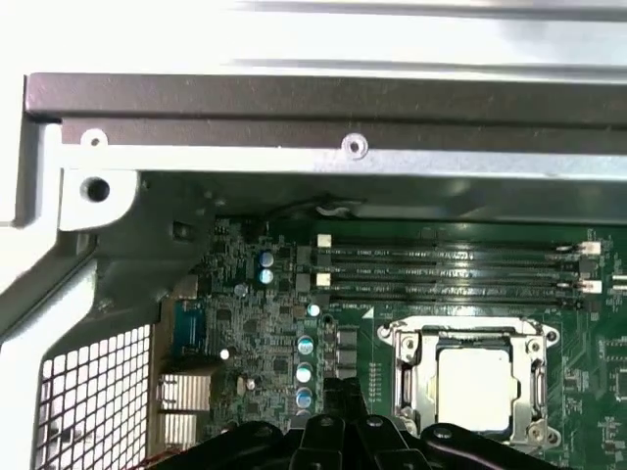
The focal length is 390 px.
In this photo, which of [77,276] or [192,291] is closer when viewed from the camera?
[77,276]

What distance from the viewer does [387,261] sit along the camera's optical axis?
8.62 inches

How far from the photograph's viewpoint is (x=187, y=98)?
2.88 inches

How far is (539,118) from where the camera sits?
0.237ft

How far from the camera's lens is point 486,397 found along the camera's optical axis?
20.7cm

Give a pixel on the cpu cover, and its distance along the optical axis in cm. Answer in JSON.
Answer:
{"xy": [405, 376], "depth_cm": 21.1}

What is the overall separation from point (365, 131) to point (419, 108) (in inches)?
0.43

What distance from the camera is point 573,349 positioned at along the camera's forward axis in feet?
0.71

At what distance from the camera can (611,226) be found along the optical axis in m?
0.22

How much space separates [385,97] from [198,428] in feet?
0.60

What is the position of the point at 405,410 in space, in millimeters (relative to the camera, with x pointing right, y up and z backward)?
(50, -93, -210)

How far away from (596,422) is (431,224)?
144 millimetres

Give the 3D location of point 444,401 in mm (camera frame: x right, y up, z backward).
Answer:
(71, -87, -208)

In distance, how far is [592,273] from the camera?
0.21m

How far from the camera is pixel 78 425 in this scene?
0.13 meters

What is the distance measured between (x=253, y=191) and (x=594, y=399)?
0.720ft

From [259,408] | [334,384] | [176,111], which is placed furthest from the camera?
[259,408]

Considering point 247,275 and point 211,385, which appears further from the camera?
point 247,275
